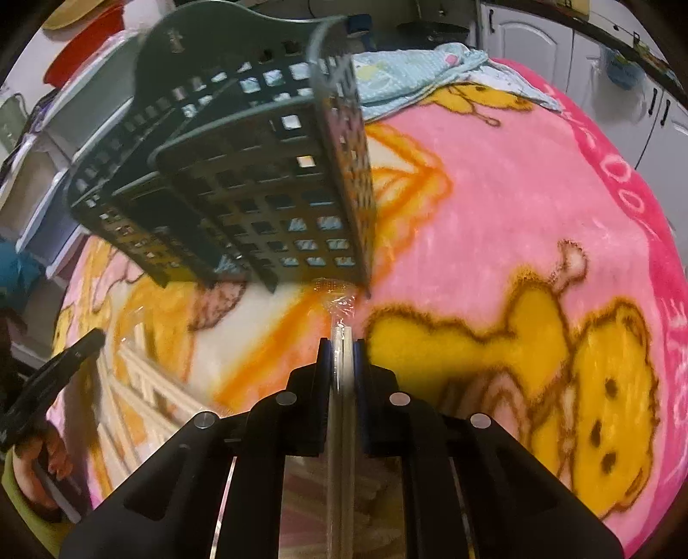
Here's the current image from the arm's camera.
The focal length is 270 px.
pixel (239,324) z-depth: 5.9 in.
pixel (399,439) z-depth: 2.5 in.
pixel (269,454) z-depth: 2.1 in.
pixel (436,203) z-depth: 6.3 in.
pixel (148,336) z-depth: 6.5 in.
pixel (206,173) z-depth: 3.0 in.
